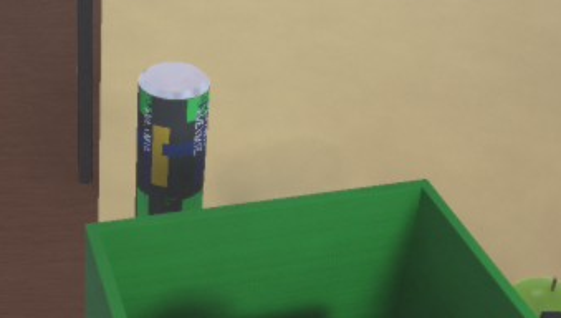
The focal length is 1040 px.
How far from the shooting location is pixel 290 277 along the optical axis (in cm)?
61.0

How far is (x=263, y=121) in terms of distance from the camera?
0.97 metres

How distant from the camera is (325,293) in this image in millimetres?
627

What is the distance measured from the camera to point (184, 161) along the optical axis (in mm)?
773

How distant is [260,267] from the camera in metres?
0.60
